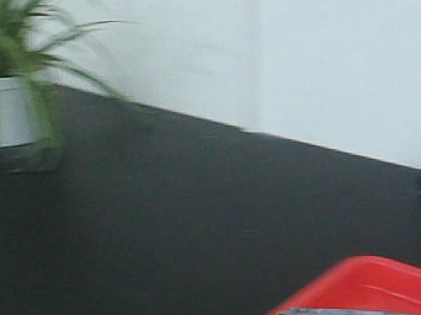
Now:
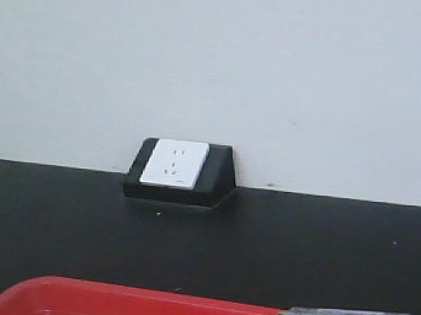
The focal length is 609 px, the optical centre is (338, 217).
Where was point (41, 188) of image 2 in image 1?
[345, 174]
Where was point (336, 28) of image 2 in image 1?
out of view
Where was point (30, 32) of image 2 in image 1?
[357, 31]
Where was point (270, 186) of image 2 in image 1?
out of view
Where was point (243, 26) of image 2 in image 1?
out of view
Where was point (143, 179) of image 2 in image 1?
out of view
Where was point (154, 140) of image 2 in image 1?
out of view
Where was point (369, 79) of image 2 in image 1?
out of view
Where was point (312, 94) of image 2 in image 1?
out of view
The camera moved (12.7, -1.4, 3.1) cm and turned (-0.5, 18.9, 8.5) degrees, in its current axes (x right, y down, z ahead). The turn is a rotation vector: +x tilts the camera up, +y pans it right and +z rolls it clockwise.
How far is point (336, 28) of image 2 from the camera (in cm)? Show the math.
In image 1: out of view, so can't triangulate
Depth by eye ~ 83.9 cm
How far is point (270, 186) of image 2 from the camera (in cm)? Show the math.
In image 1: out of view, so can't triangulate
Depth by eye ~ 97.2 cm
